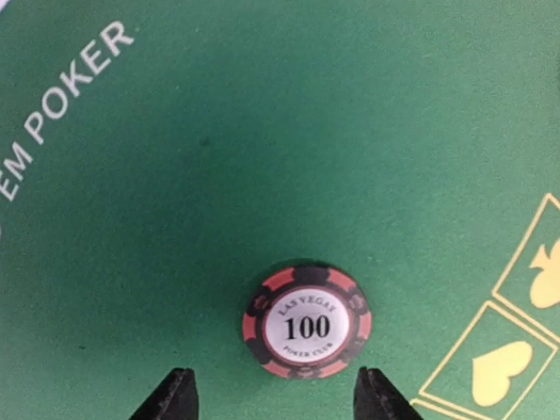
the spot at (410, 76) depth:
10.0 centimetres
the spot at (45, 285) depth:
10.7 centimetres
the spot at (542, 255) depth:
11.1 centimetres
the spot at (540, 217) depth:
10.9 centimetres
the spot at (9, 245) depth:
10.4 centimetres
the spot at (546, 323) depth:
11.6 centimetres
